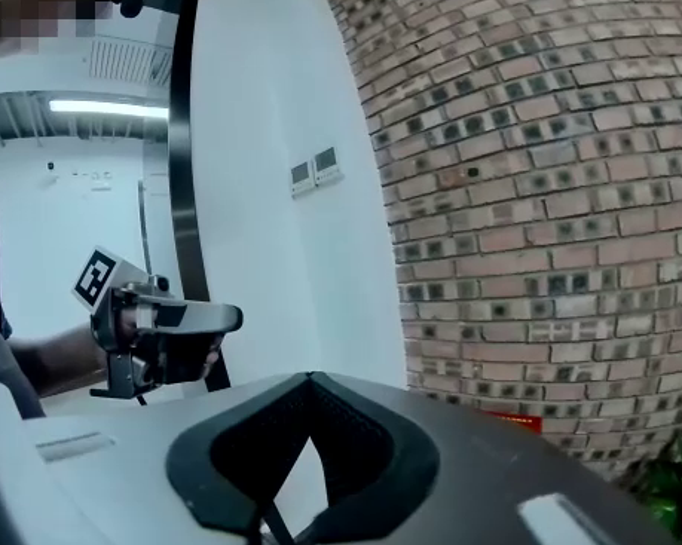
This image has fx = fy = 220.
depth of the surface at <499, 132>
Maybe 45.6 cm.
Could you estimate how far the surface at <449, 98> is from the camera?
Estimated at 50.2 cm.
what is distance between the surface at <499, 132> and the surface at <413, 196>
Best guess: 29.1 cm.
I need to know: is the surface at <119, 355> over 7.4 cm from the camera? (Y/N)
Y
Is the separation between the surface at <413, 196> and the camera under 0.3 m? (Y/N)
N
